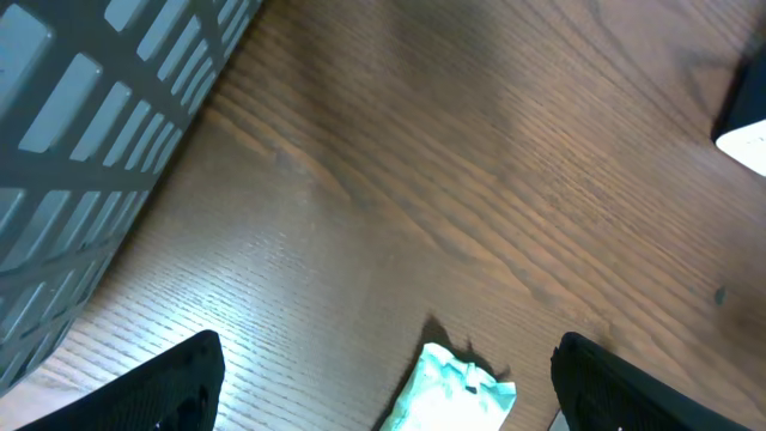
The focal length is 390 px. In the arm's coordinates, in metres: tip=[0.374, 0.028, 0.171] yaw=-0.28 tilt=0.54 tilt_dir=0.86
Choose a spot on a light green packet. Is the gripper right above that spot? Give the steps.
Light green packet: pixel (453, 396)
Spot straight below the gripper: (321, 270)
Error right in the picture: about 0.089 m
Error up in the picture: about -0.086 m
Picture right, in the arm's axes = (cos(yaw), sin(yaw)) = (cos(-0.28), sin(-0.28)) = (0.961, -0.276)
Picture up, in the arm's axes = (-sin(yaw), cos(yaw)) = (0.276, 0.961)
Move = error right * picture right + error up * picture up = 0.089 * (0.961, -0.276) + (-0.086) * (0.276, 0.961) = (0.062, -0.107) m
New position = tip + move = (0.374, 0.028) + (0.062, -0.107) = (0.436, -0.079) m
Length of the move = sqrt(0.062^2 + (-0.107)^2) = 0.124 m
Lined up (within 0.02 m)? 0.124 >= 0.02, so no
